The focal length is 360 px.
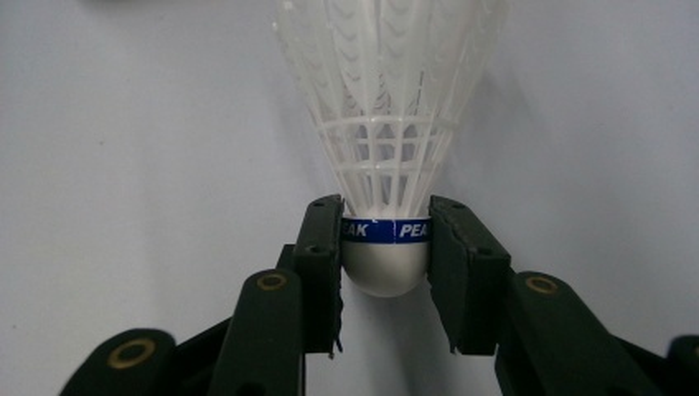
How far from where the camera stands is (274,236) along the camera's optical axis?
0.409 feet

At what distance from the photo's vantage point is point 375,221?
0.079 m

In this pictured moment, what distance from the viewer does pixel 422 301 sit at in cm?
11.5

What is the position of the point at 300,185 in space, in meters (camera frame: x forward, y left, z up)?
(0.129, 0.017, 0.004)

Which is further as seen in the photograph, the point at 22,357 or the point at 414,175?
the point at 22,357

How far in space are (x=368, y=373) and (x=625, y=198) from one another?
9.9 centimetres

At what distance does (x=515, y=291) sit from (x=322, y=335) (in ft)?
0.122

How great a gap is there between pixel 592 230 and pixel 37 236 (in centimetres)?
19.9

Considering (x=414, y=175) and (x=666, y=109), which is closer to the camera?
(x=414, y=175)

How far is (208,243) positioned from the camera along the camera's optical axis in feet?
0.418

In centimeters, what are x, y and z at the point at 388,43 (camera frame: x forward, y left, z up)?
(6.6, -0.7, 2.8)

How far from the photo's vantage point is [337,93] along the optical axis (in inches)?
2.83

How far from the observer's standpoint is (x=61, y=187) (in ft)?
0.460

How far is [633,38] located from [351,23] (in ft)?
0.394

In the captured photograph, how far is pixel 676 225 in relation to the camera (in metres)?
0.111

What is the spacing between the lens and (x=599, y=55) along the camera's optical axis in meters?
0.127

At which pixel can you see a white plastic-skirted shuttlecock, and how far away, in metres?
[388,124], 0.071 metres

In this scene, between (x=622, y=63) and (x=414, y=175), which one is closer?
(x=414, y=175)
